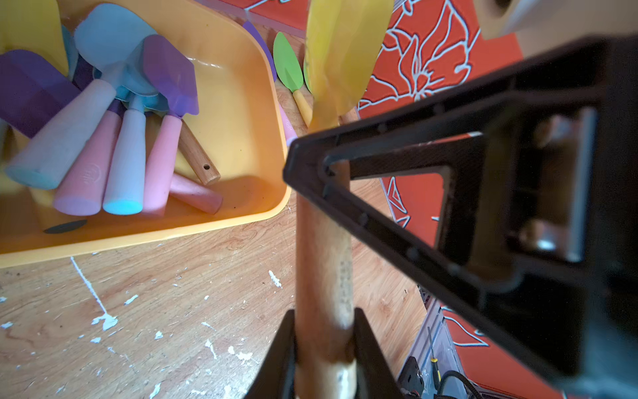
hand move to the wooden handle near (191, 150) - 0.15m to the left, 0.01m up, 0.19m forward.
